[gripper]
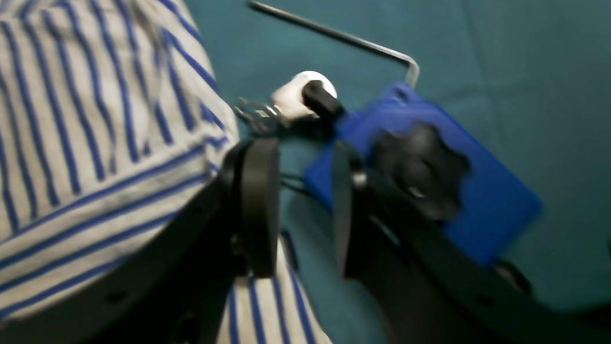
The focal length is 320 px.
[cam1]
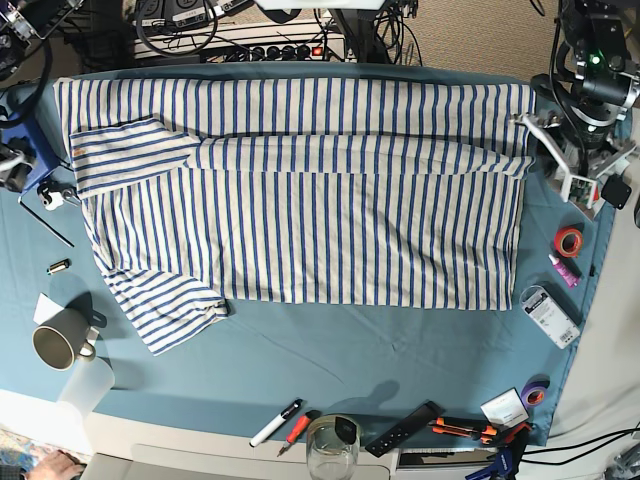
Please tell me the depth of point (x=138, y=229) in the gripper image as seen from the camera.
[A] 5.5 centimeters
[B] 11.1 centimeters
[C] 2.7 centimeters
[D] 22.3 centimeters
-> D
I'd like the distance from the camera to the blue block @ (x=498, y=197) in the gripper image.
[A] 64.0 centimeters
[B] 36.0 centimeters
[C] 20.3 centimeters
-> C
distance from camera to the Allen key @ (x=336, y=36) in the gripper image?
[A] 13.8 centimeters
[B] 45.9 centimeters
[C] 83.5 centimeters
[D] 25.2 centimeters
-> D
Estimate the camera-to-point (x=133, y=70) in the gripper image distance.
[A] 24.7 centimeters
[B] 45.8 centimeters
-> A
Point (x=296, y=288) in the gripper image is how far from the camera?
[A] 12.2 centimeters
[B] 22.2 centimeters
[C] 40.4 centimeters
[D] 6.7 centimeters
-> B
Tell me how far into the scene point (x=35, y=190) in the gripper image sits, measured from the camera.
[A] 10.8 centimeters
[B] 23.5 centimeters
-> B
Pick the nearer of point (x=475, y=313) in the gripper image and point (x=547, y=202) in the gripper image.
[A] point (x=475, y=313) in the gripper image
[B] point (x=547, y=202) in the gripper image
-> A
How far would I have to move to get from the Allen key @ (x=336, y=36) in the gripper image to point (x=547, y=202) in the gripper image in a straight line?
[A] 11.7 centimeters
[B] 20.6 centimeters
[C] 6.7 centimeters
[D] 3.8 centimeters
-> B
